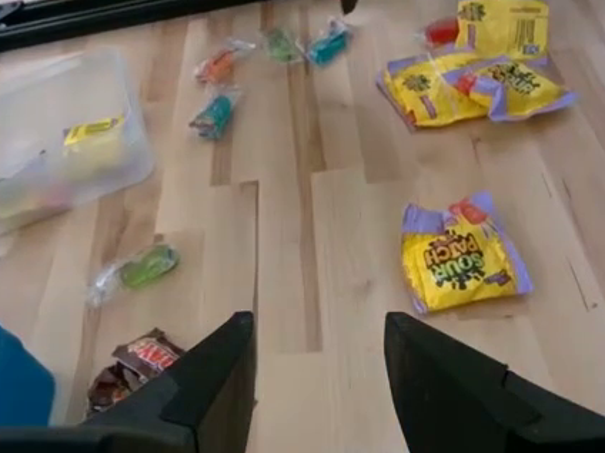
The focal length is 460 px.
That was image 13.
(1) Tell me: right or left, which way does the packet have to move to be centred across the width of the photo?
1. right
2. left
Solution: 2.
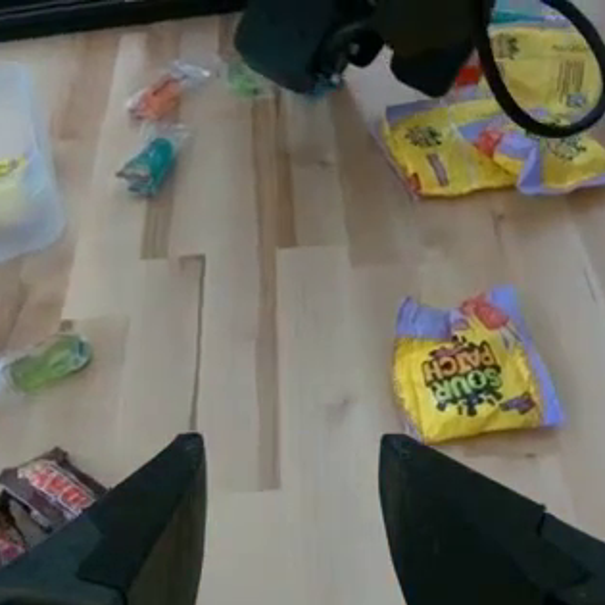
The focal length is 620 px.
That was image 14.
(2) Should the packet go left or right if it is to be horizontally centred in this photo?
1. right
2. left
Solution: 2.
